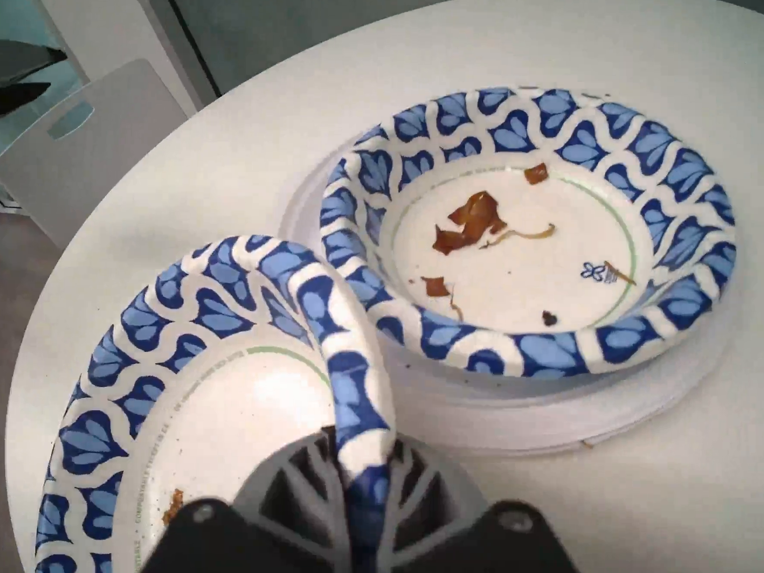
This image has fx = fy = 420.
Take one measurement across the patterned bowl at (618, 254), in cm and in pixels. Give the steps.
True size ≈ 16.8 cm
Opposite edges: (320, 232), (734, 232)
Size in the image = 734 - 320 = 414 px
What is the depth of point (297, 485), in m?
0.088
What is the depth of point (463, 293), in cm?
20.7
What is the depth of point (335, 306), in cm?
12.7
